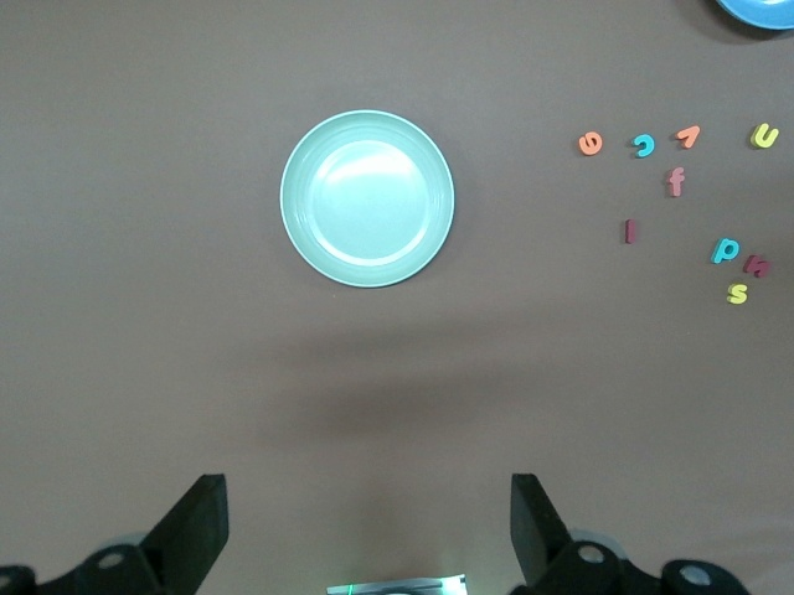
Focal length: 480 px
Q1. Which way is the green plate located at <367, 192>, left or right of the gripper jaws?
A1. left

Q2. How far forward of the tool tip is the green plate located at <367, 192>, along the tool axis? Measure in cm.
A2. 41.2

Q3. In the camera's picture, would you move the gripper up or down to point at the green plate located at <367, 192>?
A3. up

